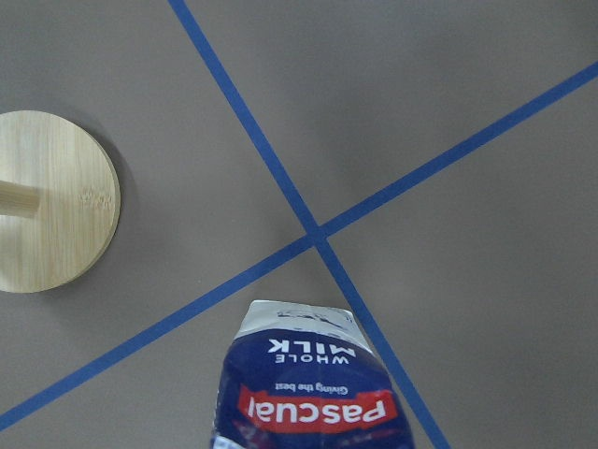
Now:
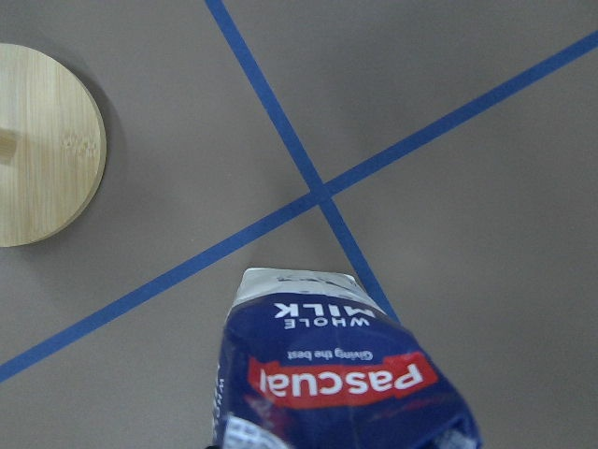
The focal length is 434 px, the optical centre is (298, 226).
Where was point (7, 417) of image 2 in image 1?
out of view
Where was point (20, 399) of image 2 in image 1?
[43, 433]
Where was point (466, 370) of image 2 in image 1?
[457, 397]
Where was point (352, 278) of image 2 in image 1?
[349, 312]
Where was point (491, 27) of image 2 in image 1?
[468, 79]
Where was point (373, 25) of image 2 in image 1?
[359, 82]
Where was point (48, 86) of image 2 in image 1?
[67, 147]
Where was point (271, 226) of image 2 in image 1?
[271, 267]
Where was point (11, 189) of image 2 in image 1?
[35, 240]
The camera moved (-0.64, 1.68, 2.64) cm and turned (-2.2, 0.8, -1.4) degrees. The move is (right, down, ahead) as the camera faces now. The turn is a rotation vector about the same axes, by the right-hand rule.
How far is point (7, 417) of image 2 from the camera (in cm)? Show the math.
Match in image 1: out of view, so can't triangulate
Depth by eye ≈ 28.9 cm
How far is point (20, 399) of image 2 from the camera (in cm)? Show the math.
Match in image 1: (43, 433)
Lens distortion: small
With the camera's turn undone = (43, 433) rotated by (2.2, -0.8, 1.4) degrees = (34, 408)
Disparity in x = 34 − 20 = 14 px
Pixels from centre = 34 − 298 = -264 px
Depth = (focal length × move right − pixels from centre × move ahead) ÷ disparity = (434 × (-0.64) − (-264) × 2.64) ÷ 14 = (-277.76 − (-696.96)) ÷ 14 = 419.2 ÷ 14 = 29.9 cm
